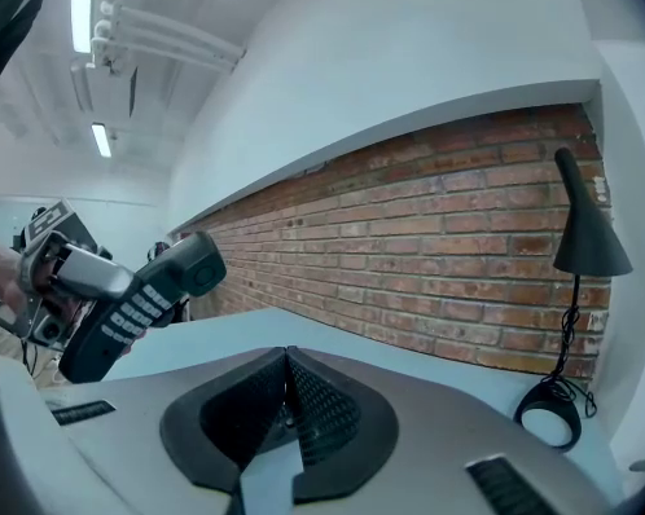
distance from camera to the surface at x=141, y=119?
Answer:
approx. 72.8 in
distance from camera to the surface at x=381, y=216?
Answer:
approx. 25.6 in
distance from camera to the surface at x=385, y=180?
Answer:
approx. 25.0 in
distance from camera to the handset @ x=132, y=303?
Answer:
approx. 4.3 in
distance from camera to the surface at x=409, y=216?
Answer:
approx. 23.2 in
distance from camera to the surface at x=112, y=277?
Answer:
approx. 3.7 in
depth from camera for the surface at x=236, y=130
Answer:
approx. 43.8 in
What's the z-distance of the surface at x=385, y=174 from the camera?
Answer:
approx. 24.9 in
